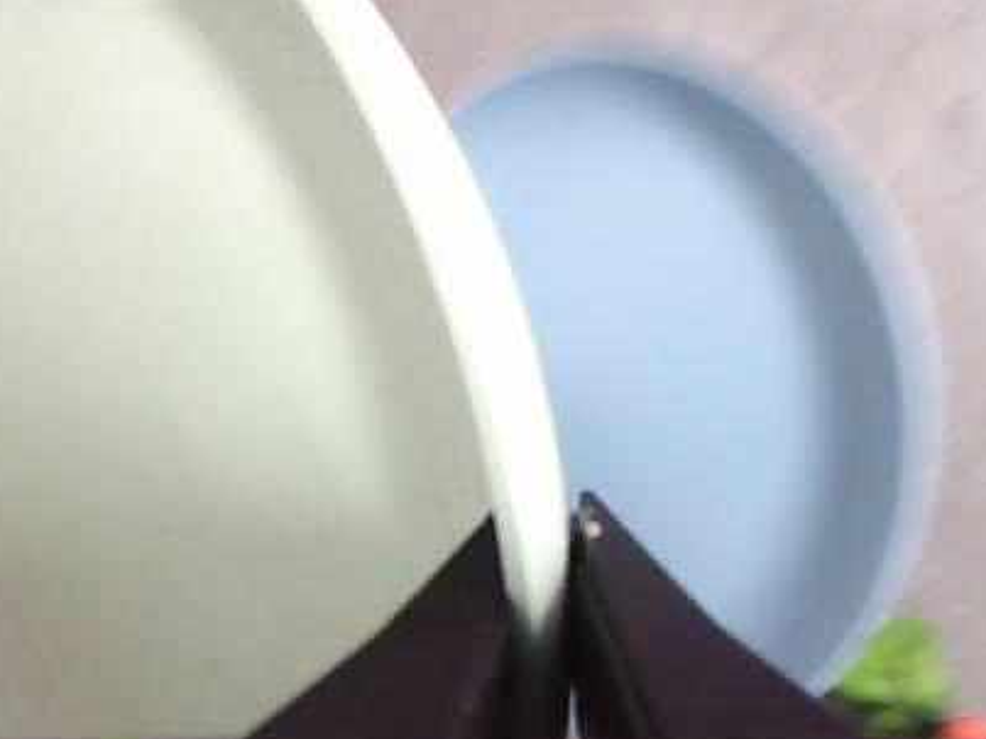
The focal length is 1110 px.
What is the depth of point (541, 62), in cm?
32.3
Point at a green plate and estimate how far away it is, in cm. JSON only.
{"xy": [140, 282], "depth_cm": 17.6}
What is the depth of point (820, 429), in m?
0.29
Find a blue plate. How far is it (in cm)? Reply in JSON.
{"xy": [727, 378], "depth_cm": 31.2}
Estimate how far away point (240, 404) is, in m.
0.17
